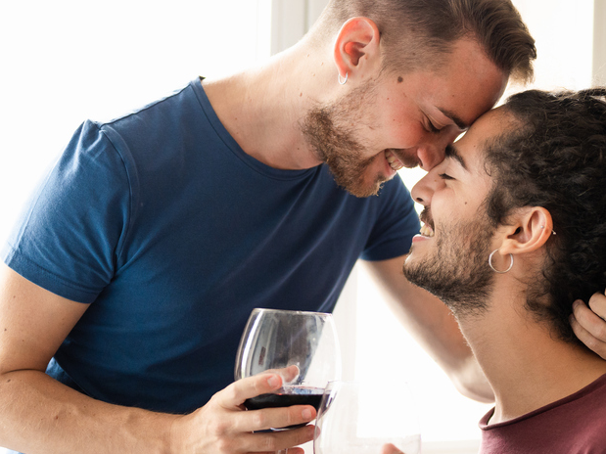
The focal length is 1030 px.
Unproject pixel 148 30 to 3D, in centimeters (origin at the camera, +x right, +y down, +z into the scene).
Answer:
(-33, -42, 226)

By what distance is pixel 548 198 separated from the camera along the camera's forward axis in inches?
54.9

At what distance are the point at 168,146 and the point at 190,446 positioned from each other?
0.53m

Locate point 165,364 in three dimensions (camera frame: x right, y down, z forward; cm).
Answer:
(-22, 22, 167)

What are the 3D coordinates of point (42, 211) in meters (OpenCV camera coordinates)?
(-0.38, -0.02, 1.57)

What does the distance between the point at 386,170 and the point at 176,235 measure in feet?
1.19

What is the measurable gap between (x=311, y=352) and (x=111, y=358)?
47 centimetres

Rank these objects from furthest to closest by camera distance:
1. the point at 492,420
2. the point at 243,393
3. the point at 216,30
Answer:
1. the point at 216,30
2. the point at 492,420
3. the point at 243,393

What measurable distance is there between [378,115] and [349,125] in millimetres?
55

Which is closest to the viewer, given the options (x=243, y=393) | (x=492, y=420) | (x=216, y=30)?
(x=243, y=393)

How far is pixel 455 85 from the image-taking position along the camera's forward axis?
156 centimetres

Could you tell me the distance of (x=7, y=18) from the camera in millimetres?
2154

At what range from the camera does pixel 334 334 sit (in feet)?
4.38

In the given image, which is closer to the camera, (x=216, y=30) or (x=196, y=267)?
(x=196, y=267)

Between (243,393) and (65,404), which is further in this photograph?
(65,404)

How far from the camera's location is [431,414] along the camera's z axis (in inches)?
98.0

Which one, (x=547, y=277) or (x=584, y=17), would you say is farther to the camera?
(x=584, y=17)

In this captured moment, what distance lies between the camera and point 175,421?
1372 mm

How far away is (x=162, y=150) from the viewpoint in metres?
1.65

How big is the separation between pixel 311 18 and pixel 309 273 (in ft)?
2.45

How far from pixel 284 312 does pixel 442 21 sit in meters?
0.56

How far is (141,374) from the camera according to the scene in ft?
5.45

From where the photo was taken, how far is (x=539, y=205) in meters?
1.40
